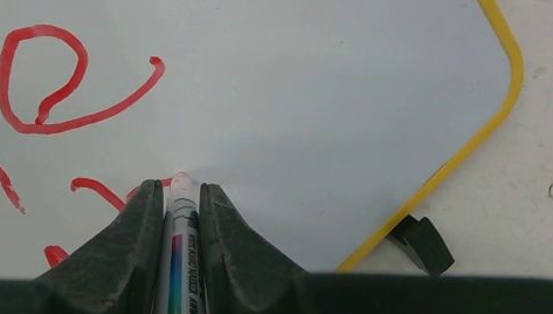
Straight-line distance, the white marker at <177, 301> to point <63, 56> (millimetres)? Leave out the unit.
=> 93
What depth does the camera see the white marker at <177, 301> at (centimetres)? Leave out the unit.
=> 9.3
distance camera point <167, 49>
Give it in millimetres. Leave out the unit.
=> 162
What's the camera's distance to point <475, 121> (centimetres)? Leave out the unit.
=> 22.9
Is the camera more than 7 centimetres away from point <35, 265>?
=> yes
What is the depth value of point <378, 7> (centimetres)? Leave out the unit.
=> 18.9
